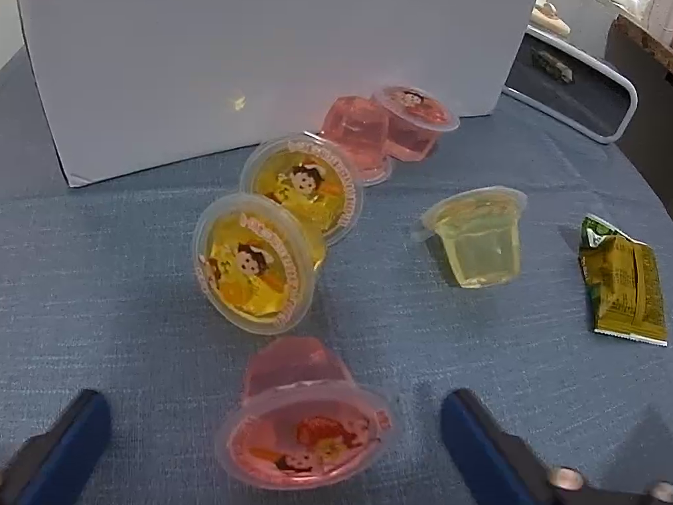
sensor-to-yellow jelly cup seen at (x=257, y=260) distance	129 mm
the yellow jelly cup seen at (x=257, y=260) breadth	46 mm
